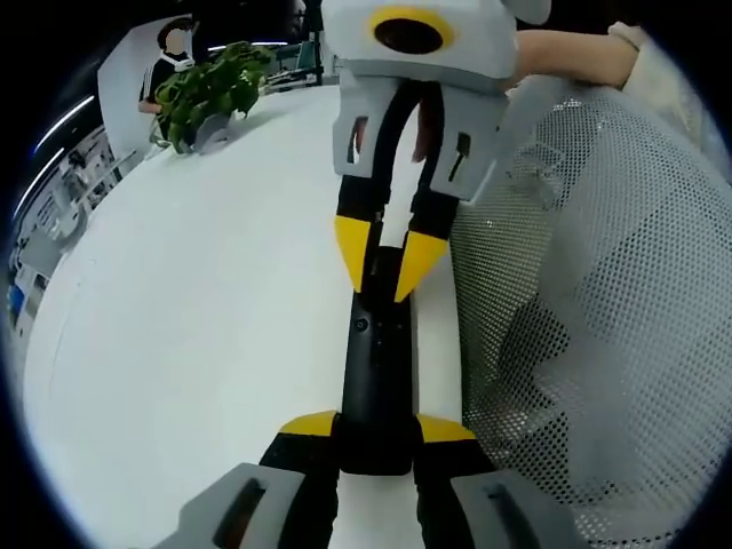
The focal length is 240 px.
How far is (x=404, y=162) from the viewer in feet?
0.980

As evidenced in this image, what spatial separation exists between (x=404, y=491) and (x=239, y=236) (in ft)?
0.820

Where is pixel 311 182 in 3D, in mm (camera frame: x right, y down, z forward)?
(-82, -135, 261)

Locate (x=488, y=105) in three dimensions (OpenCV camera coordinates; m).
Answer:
(0.053, -0.091, 0.081)

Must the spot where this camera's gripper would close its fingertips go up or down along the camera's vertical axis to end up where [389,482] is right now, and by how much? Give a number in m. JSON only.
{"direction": "down", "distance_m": 0.052}

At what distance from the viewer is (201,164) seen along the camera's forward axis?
0.334m

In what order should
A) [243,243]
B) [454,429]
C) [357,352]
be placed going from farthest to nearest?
[243,243] → [357,352] → [454,429]

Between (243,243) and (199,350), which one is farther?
(243,243)

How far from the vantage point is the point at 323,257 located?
19.2cm

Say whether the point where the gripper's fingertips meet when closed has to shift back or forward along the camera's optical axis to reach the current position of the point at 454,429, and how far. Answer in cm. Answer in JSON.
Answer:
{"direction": "back", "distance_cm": 3.8}

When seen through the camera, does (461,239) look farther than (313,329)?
Yes

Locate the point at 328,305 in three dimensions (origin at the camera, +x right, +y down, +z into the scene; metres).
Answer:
(-0.035, 0.008, 0.167)

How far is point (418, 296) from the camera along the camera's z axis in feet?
0.567

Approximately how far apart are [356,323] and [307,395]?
0.177 ft

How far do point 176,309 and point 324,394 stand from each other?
6.09 inches

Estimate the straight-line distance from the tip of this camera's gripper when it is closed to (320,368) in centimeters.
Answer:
3.8

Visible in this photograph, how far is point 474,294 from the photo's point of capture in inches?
7.11

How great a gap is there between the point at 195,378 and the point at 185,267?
0.395 feet

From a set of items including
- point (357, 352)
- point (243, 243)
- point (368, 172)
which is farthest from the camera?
point (243, 243)

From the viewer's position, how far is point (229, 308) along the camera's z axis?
0.162 meters

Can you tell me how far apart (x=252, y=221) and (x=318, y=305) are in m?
0.134

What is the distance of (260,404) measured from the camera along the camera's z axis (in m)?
0.125

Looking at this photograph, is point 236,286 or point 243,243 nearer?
point 236,286

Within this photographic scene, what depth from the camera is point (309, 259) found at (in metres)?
0.191

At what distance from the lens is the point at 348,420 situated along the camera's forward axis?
11.6 centimetres

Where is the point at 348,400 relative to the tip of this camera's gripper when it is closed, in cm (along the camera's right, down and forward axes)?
(-1.4, 0.8, -0.1)

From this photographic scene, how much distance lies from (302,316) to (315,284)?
2.8 cm
